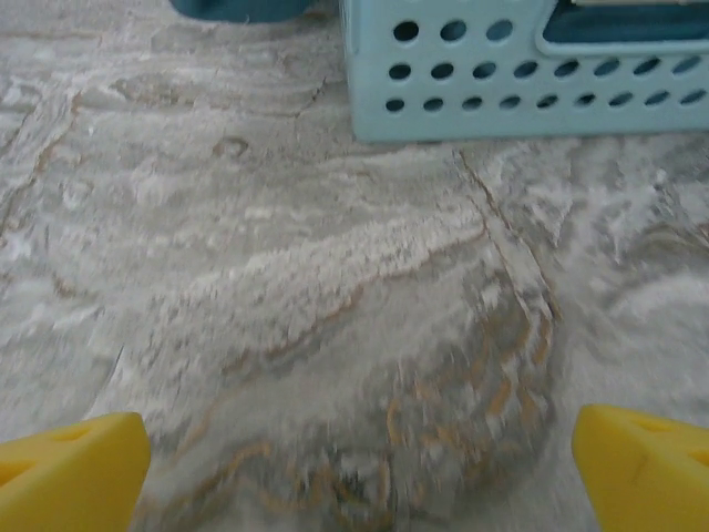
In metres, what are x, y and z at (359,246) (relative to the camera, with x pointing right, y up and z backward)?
(0.001, 0.007, -0.159)

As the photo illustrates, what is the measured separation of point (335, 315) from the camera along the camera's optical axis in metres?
0.147

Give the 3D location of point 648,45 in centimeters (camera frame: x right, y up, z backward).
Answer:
(9.7, 7.3, -14.2)

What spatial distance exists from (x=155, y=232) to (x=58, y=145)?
0.065m

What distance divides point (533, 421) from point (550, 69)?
4.70 inches

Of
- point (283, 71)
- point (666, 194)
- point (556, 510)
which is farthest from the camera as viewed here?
point (283, 71)

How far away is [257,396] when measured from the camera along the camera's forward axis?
134 millimetres

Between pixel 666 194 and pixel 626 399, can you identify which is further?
pixel 666 194

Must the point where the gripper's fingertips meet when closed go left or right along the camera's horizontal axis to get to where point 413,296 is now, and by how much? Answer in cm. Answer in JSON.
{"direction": "right", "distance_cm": 1.9}

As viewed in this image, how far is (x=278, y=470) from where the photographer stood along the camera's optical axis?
12.5 cm

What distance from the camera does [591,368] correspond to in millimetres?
140

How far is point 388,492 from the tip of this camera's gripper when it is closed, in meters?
0.042

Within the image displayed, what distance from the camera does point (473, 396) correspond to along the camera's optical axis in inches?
5.33

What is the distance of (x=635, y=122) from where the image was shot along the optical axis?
0.581 feet

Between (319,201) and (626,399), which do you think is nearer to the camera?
(626,399)

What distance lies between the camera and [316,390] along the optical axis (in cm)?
13.5

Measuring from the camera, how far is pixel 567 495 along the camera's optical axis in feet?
0.405

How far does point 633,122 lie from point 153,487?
21.8 cm

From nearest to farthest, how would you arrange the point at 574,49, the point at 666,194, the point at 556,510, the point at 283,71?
the point at 556,510 → the point at 574,49 → the point at 666,194 → the point at 283,71

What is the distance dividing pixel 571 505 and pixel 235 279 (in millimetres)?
125

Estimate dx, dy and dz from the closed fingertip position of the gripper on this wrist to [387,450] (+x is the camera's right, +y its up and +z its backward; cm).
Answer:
(0.8, -1.9, -3.5)

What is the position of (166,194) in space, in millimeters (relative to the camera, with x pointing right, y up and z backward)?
(-74, 28, -168)

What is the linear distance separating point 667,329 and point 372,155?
125mm

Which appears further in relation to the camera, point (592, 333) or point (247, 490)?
point (592, 333)

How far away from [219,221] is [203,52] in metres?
0.099

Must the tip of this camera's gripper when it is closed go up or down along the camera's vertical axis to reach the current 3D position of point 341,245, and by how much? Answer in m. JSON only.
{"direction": "up", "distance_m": 0.043}

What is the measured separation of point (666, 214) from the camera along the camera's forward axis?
170 millimetres
